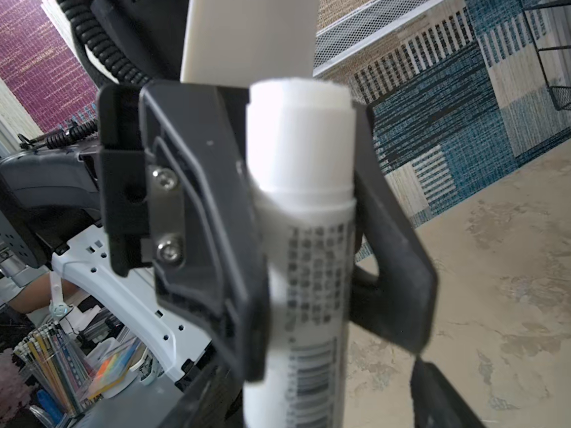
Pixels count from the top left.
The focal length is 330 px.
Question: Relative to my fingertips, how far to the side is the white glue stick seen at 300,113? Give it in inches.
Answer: 0.1 left

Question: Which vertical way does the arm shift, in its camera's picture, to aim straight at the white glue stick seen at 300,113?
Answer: up

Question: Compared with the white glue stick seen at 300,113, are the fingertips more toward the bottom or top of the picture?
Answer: bottom

